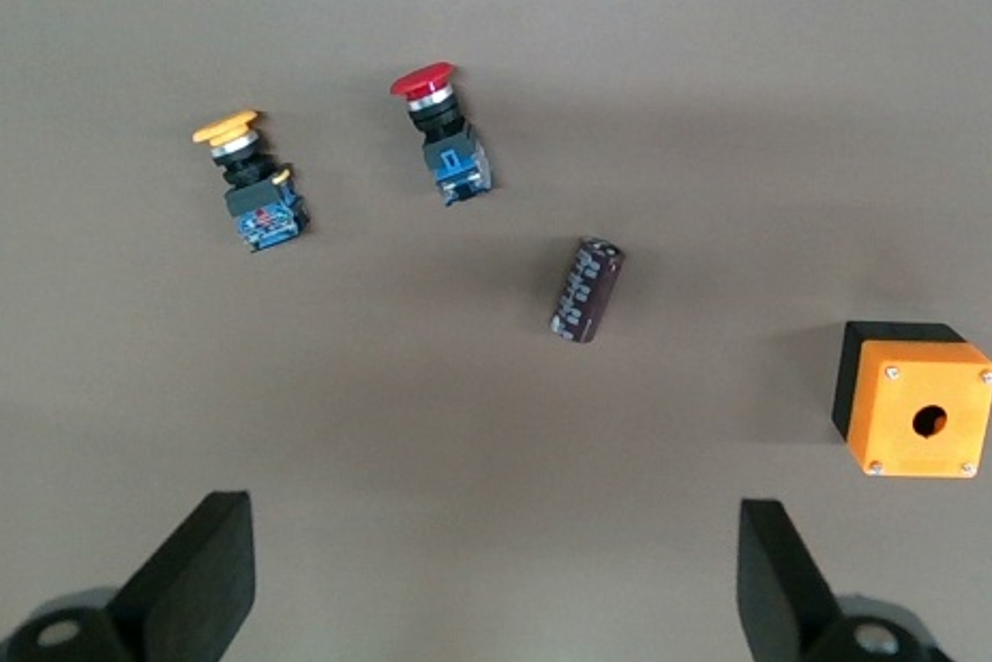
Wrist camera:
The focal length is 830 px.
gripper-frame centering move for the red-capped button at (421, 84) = 63 mm left, then 99 mm up
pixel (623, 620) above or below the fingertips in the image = below
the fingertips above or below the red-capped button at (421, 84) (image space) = below
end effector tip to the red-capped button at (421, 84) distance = 339 mm
